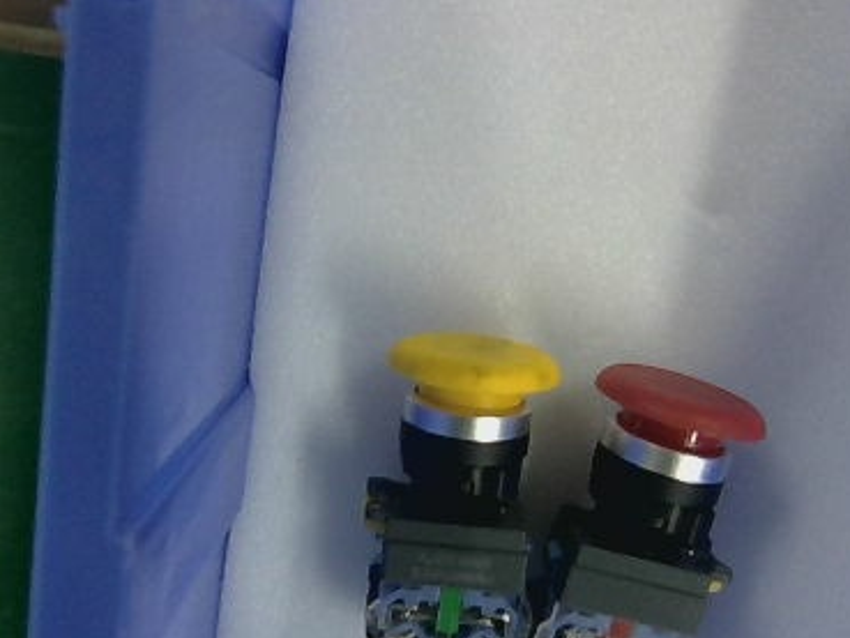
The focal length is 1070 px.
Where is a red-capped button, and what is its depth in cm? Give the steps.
Position in the image: (671, 408)
Opposite edges: (597, 384), (761, 439)
Apparent size = √((761 - 597)² + (439 - 384)²) = 173 px
Real size ≈ 3.8 cm
Depth = focal length × real size / apparent size = 1070 × 3.8 / 173 = 23.5 cm
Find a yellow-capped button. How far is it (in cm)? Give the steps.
Position in the image: (466, 374)
Opposite edges: (398, 369), (559, 381)
Apparent size = √((559 - 398)² + (381 - 369)²) = 161 px
Real size ≈ 3.7 cm
Depth = focal length × real size / apparent size = 1070 × 3.7 / 161 = 24.6 cm
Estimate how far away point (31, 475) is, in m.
0.23
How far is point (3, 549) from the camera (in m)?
0.23
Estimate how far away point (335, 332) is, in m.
0.26
